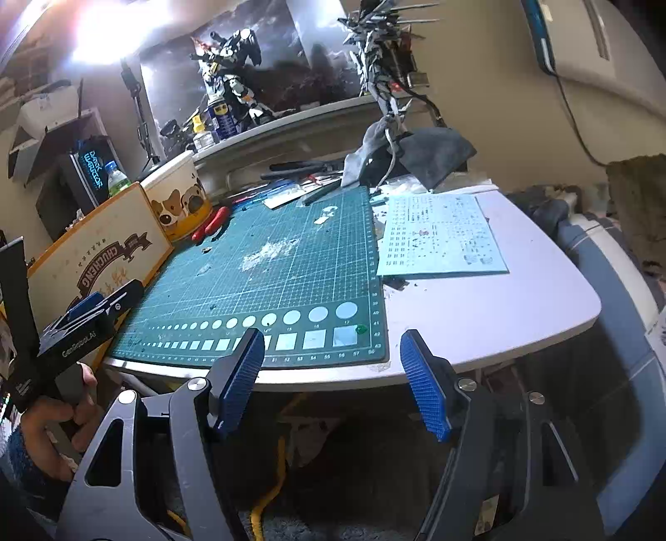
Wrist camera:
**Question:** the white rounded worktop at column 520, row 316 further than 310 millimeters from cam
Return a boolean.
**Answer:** False

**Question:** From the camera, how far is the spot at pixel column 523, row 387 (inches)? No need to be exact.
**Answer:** It's roughly 16 inches from the lens.

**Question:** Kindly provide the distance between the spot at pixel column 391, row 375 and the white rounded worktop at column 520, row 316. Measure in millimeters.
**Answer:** Roughly 98 millimeters in a straight line.

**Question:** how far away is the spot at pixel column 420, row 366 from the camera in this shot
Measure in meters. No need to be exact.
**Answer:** I'd say 0.09 meters.

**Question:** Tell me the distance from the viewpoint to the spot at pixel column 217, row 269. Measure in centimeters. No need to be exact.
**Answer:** I'd say 30 centimeters.

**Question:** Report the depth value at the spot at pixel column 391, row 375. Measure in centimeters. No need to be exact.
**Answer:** Looks like 14 centimeters.

